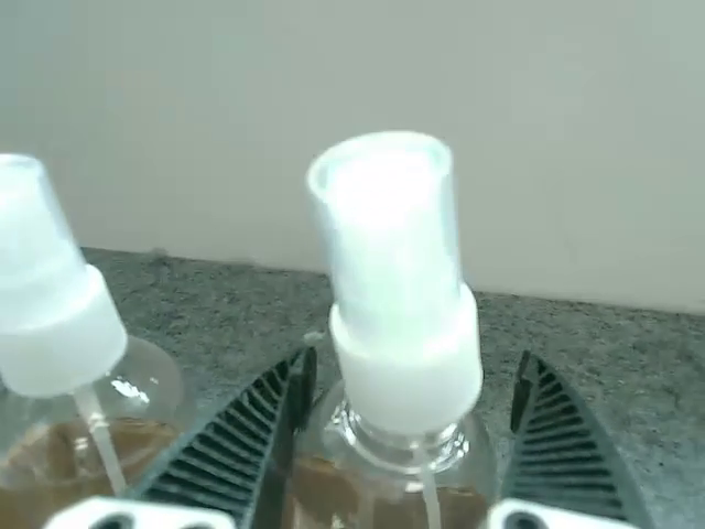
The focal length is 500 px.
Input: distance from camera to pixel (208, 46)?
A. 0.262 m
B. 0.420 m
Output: A
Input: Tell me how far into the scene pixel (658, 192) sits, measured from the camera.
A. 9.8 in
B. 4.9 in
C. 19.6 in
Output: A
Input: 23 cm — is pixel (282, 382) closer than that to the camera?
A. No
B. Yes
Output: B
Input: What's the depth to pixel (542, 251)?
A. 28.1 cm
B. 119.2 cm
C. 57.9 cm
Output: A
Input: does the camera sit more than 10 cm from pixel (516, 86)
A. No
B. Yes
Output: B
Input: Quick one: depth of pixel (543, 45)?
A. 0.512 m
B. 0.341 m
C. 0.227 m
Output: C
